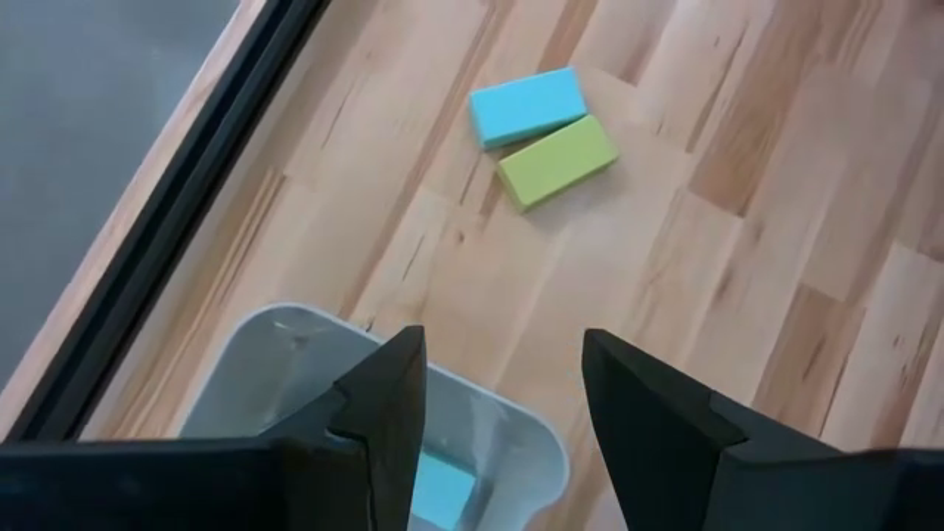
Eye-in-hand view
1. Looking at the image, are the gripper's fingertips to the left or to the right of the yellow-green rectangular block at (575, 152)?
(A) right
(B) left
B
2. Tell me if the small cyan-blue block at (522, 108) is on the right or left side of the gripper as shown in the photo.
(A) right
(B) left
A
